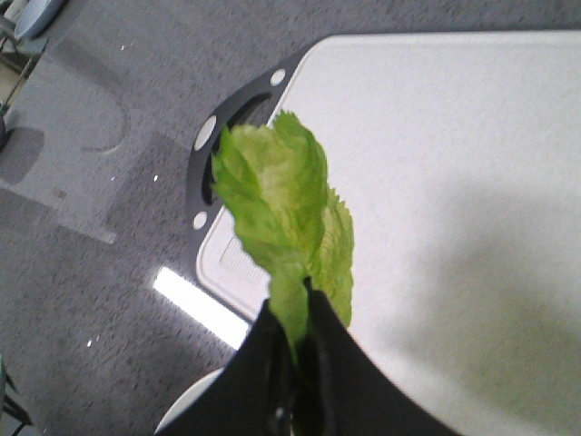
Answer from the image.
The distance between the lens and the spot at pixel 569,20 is 261 mm.
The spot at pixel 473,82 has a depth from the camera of 277 mm.
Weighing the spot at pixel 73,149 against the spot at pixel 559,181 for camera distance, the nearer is the spot at pixel 559,181.
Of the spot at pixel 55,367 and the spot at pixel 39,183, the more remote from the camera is the spot at pixel 39,183.
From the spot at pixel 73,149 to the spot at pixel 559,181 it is 623 mm.
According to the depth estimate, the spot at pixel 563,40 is 252 mm from the camera.
